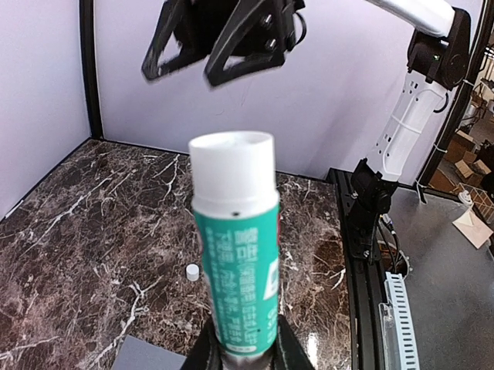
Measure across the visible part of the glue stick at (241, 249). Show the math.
True size: about 1.6 cm
Opposite edges: (203, 252), (277, 248)
Apparent size = sqrt((277 - 203)^2 + (252 - 248)^2) = 74 px
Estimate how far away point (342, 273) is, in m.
0.437
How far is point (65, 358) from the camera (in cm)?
25.5
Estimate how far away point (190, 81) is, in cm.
63.8
